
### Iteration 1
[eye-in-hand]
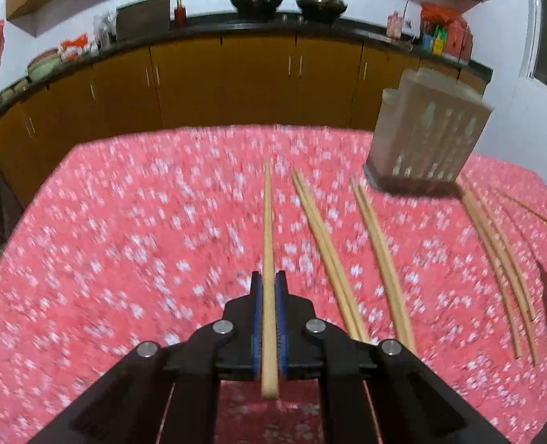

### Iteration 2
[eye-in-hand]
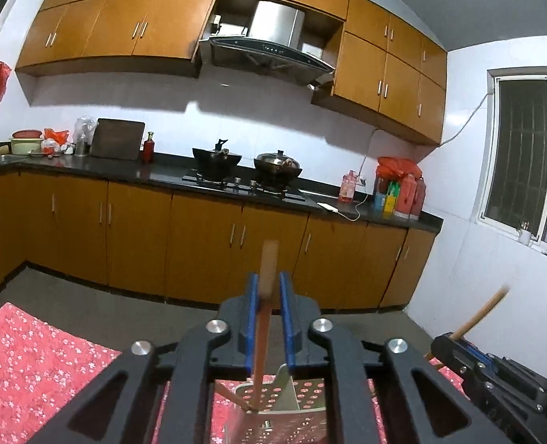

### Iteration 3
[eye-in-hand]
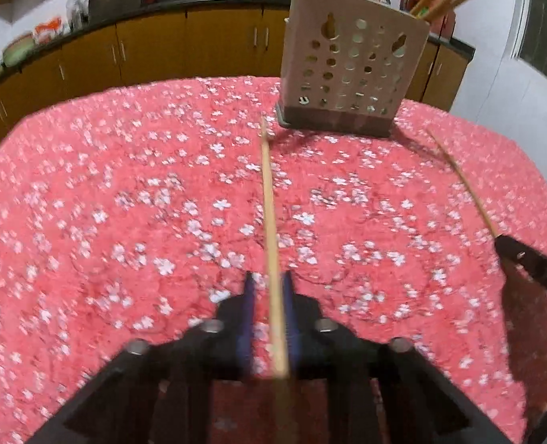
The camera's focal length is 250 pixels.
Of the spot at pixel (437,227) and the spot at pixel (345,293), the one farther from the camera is the spot at pixel (437,227).
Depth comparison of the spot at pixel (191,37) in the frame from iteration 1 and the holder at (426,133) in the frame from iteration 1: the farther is the spot at pixel (191,37) in the frame from iteration 1.
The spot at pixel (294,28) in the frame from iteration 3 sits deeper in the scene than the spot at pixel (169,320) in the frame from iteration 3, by 4 cm.
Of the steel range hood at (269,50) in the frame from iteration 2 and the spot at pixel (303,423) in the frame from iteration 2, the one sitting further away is the steel range hood at (269,50) in the frame from iteration 2.
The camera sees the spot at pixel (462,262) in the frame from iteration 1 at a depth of 20 cm.
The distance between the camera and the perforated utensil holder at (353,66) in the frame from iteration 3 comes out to 18 cm.
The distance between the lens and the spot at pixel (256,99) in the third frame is 26 cm.
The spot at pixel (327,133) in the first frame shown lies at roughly 36 cm from the camera.
